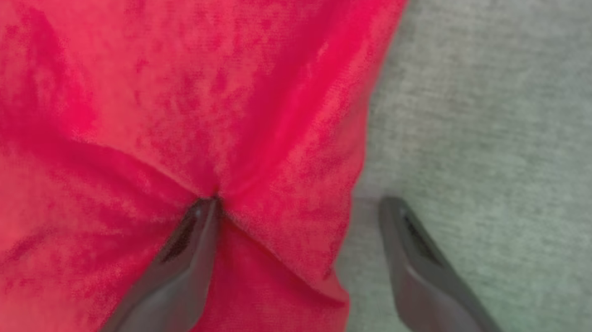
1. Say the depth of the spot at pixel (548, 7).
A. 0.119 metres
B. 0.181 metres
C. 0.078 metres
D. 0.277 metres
C
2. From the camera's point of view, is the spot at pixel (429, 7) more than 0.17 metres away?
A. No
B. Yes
A
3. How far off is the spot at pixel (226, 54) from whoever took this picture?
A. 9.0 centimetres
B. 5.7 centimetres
A
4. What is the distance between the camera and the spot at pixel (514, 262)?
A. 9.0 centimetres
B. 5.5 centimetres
A
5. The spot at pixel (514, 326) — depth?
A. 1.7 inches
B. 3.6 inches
B
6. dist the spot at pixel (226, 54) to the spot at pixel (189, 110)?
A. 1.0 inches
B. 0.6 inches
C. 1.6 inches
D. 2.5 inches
B
